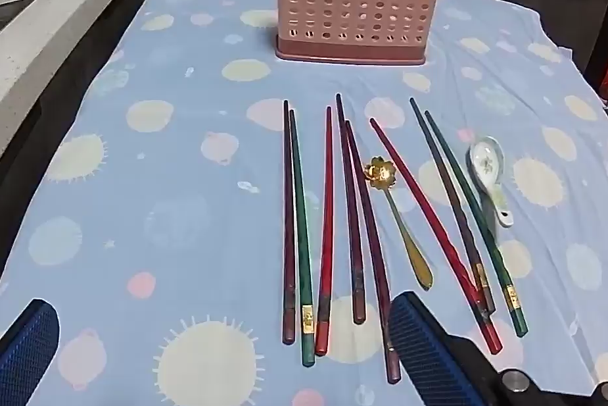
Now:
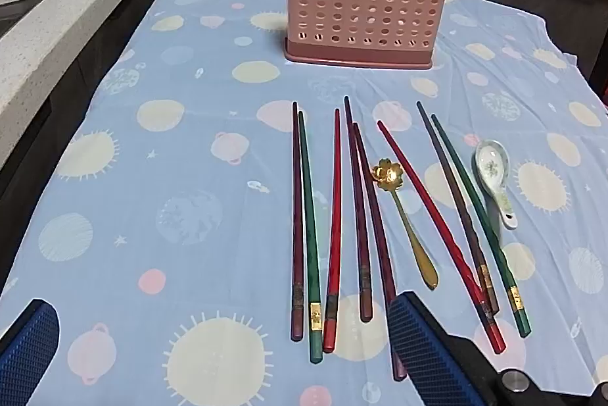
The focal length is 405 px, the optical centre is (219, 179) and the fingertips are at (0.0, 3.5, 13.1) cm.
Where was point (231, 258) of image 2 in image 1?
[221, 261]
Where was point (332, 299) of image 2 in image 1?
[325, 301]
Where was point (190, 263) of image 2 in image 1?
[180, 266]
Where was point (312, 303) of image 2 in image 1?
[304, 306]
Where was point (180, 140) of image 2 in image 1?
[169, 141]
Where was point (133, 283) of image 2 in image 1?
[122, 287]
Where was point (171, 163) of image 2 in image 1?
[160, 165]
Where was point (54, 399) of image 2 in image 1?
[44, 405]
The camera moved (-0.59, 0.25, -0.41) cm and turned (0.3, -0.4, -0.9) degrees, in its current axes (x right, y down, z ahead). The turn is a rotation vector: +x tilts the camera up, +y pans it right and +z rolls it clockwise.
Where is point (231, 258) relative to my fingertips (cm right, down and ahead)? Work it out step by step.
In image 1: (221, 261)
Lens distortion: small
Without the rotation = (221, 261) rotated by (-0.3, 0.4, 0.9) degrees = (223, 263)
Parallax in x = 223 - 231 = -8 px, too small to triangulate
Depth ≈ 28.7 cm
Right of the camera = (x - centre x) * depth / focal length = (231 - 219) * 28.7 / 405 = 0.9 cm
Down from the camera = (y - centre y) * depth / focal length = (258 - 179) * 28.7 / 405 = 5.6 cm
Offset = (right, down, depth) - fingertips = (0.9, 5.6, 28.7) - (0.0, 3.5, 13.1) = (0.9, 2.1, 15.6) cm
Is that point where the fingertips would close? no
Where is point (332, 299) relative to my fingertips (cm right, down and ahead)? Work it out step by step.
In image 1: (325, 301)
Lens distortion: small
Without the rotation = (325, 301) rotated by (-0.3, 0.4, 0.9) degrees = (326, 305)
Parallax in x = 326 - 332 = -6 px, too small to triangulate
Depth ≈ 25.4 cm
Right of the camera ≈ 7.5 cm
Down from the camera ≈ 7.9 cm
Offset = (right, down, depth) - fingertips = (7.5, 7.9, 25.4) - (0.0, 3.5, 13.1) = (7.5, 4.4, 12.3) cm
Is that point where the fingertips would close? no
